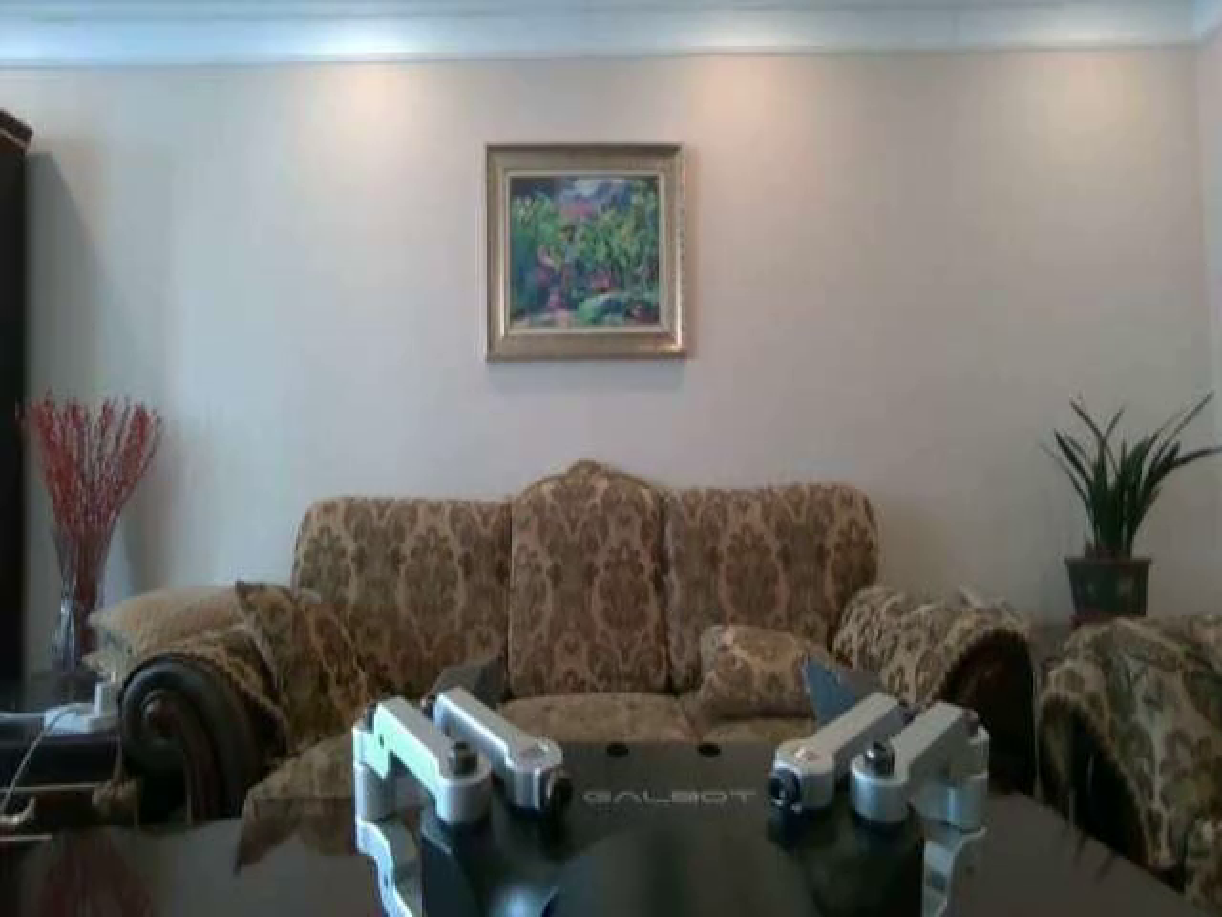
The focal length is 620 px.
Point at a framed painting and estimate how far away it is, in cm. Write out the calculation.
Location: (585, 251)
Endpoints: (487, 252), (686, 252)
Span in the image = 686 - 487 = 199 px
Actual span ≈ 79.9 cm
Distance = focal length * actual span / span in the image = 620 * 79.9 / 199 = 248.9 cm
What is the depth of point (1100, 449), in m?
2.300
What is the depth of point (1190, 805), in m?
1.181
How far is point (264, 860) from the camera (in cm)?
95.5
